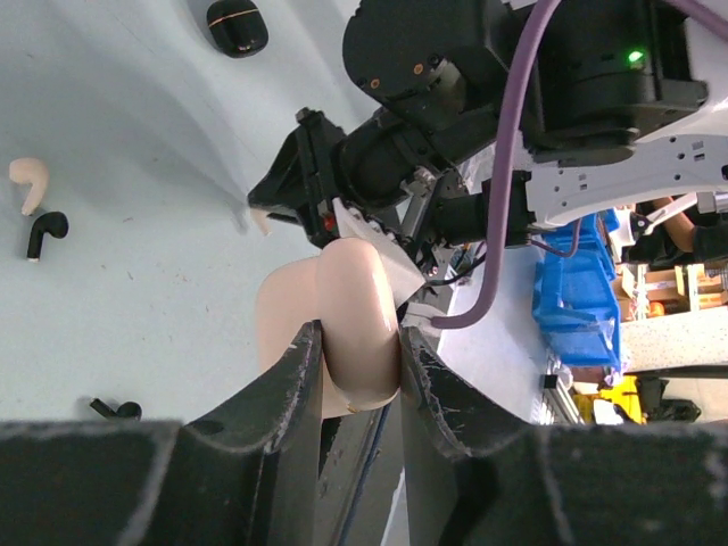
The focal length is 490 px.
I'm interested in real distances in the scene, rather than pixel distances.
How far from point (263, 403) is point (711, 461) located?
69 mm

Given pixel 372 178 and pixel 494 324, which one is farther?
pixel 494 324

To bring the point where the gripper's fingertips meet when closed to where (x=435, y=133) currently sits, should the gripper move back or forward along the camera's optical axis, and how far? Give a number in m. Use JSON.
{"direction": "forward", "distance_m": 0.123}

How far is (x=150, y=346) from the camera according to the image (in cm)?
32.9

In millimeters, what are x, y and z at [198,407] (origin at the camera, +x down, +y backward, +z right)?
(97, -353, -119)

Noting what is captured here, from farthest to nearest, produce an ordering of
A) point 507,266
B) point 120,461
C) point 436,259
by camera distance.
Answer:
1. point 507,266
2. point 436,259
3. point 120,461

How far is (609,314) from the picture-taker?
1.00 m

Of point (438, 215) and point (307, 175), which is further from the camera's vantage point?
point (438, 215)

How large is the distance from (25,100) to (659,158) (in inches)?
19.38

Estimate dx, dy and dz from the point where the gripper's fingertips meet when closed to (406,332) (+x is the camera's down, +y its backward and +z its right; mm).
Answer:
(-3, 17, 11)

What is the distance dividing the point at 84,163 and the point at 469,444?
322mm

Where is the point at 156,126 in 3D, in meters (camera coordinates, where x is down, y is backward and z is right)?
(-0.104, -0.350, -0.148)

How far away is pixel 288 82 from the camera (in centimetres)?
46.3

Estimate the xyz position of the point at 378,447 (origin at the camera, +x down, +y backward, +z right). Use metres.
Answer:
(0.181, -0.505, 0.015)

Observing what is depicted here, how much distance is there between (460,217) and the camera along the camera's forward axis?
2.064 feet

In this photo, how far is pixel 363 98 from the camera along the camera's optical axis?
55.9 centimetres

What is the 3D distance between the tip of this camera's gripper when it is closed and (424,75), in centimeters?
12.5

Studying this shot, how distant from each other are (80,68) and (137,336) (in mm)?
175

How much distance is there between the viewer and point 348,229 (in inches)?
11.24

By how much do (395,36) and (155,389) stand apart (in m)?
0.26

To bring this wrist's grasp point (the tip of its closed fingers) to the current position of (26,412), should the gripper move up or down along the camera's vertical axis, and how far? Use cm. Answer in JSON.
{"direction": "down", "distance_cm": 5.7}

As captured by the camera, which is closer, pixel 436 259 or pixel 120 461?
pixel 120 461

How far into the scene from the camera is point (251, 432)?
0.07 meters

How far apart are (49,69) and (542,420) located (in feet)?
2.96

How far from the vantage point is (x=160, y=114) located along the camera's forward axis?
35.4cm

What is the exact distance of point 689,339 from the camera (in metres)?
3.63

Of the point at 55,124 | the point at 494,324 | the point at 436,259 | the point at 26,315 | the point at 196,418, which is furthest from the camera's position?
the point at 494,324
